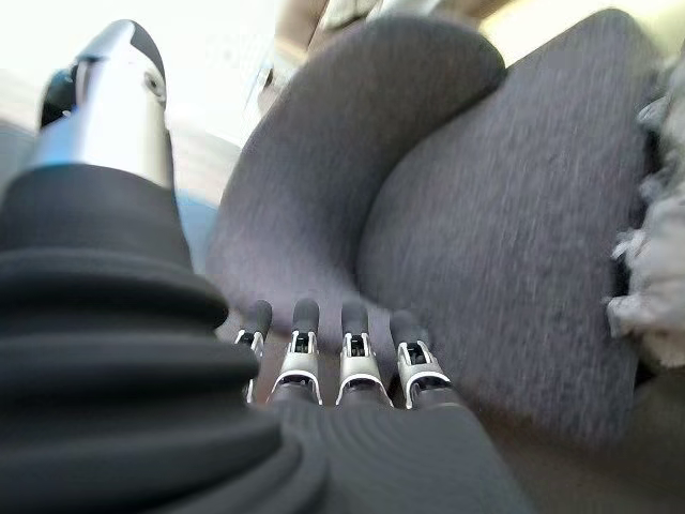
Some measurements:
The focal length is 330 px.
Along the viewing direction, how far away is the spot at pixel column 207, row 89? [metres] 1.815
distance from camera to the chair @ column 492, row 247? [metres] 0.481
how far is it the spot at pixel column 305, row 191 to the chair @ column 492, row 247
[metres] 0.514
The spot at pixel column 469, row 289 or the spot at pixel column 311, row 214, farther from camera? spot at pixel column 311, row 214
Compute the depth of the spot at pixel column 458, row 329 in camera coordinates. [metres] 0.484
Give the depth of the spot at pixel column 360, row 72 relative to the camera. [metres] 0.761
